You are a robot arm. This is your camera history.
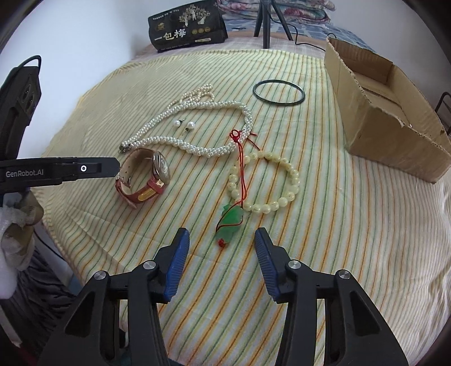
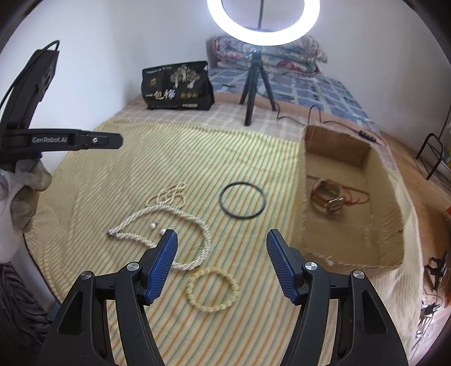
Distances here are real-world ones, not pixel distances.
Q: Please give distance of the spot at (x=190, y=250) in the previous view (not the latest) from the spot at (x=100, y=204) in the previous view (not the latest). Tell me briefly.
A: Best guess: 12.3 cm.
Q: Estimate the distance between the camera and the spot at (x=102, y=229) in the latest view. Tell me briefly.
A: Estimated at 23.2 cm.
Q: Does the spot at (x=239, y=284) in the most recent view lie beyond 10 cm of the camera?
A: Yes.
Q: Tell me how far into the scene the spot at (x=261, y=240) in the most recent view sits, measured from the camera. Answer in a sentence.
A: I'd say 21.7 cm.
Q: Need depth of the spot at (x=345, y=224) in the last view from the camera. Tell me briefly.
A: Around 21.3 cm.
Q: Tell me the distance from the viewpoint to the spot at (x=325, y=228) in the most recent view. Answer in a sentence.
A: That's 21.3 cm.
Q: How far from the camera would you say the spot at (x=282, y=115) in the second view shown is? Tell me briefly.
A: Around 45.1 cm.
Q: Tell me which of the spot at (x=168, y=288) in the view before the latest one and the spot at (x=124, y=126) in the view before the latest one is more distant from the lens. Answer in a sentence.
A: The spot at (x=124, y=126) in the view before the latest one is deeper.
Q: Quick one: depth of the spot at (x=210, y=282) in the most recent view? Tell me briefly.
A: Somewhere near 18.6 cm.
